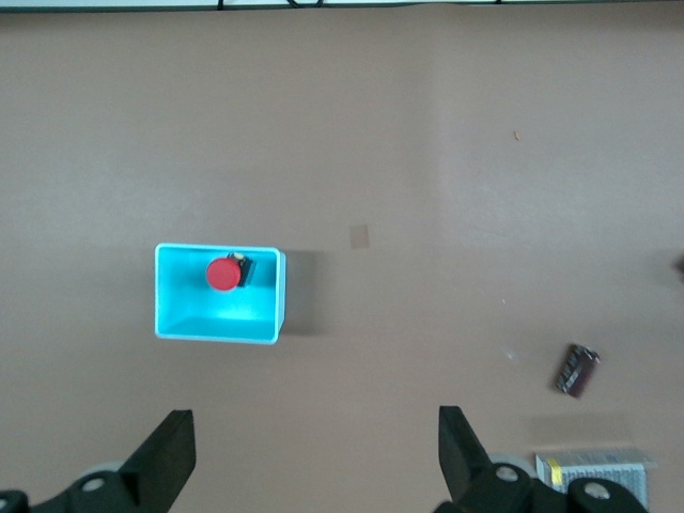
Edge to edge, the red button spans 38 millimetres.
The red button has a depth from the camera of 457 millimetres.
